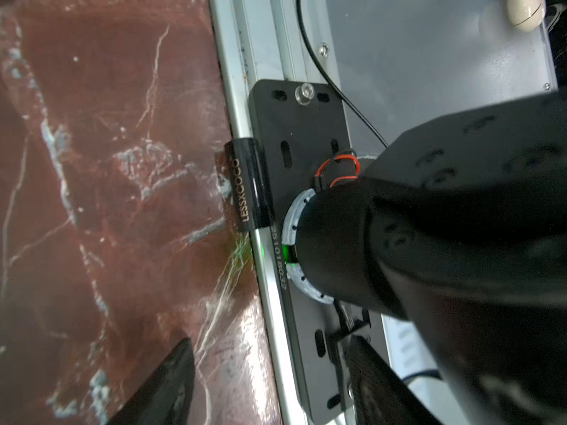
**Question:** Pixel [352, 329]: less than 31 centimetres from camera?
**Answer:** Yes.

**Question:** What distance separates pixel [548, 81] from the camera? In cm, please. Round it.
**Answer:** 41

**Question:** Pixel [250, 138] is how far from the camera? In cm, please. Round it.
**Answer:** 14

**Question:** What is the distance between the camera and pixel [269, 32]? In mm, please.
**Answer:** 157

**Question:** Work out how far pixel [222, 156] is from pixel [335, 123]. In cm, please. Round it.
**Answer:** 8

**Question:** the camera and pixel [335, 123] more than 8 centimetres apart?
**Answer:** Yes.

